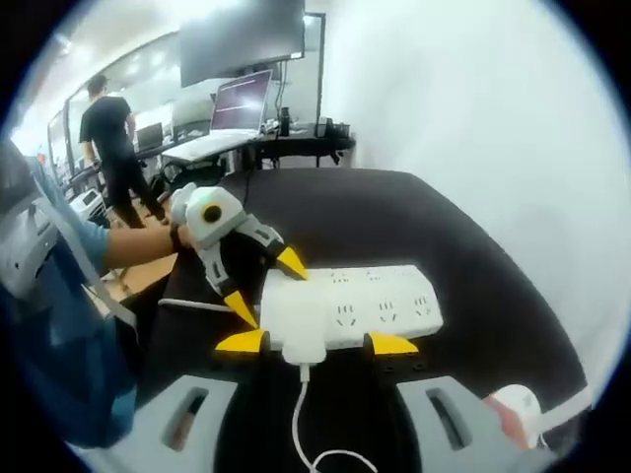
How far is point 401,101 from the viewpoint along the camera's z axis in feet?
2.31

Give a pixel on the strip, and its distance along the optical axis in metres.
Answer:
[385, 301], 0.212 metres

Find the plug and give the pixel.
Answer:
(296,317)

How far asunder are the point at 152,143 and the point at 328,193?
2334 mm

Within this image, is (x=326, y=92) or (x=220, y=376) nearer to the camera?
(x=220, y=376)

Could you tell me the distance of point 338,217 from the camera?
418 millimetres

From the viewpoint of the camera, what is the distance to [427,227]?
0.41 metres

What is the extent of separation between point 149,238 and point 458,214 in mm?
708

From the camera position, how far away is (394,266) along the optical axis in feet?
0.87

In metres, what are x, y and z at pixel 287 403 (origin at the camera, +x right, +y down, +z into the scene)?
(-0.028, 0.153, 0.148)

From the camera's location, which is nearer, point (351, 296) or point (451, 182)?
point (351, 296)

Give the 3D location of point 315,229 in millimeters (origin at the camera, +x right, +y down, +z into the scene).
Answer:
(-4, -18, 378)

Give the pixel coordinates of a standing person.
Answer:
[108,127]

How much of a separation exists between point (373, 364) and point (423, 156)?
778 millimetres

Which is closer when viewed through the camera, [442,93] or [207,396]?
[207,396]

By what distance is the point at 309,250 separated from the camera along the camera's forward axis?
32.8 cm

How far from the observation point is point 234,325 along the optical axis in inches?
8.36

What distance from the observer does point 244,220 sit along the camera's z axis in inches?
10.24

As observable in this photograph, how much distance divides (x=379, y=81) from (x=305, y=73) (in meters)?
1.64

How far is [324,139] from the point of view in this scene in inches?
49.08
